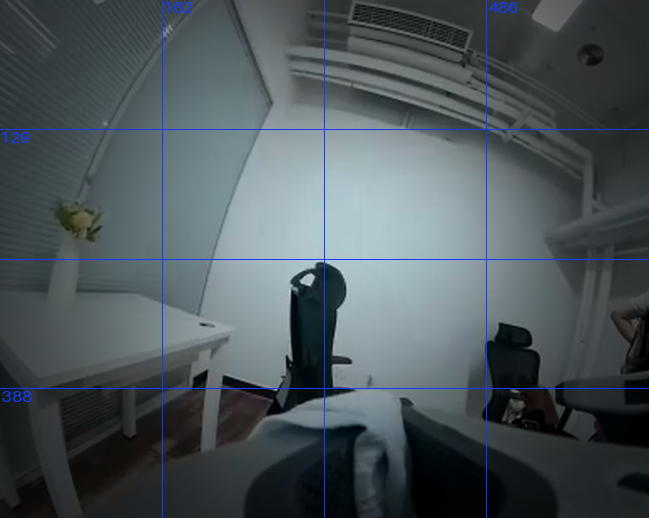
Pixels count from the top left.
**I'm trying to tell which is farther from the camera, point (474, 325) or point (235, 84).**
point (474, 325)

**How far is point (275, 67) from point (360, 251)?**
1.69 m

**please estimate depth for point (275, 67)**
1.89 m

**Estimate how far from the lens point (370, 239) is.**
2.09 m

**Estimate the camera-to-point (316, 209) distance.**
2.18 m

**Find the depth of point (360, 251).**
2.08 m

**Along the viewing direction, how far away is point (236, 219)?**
2.12 m

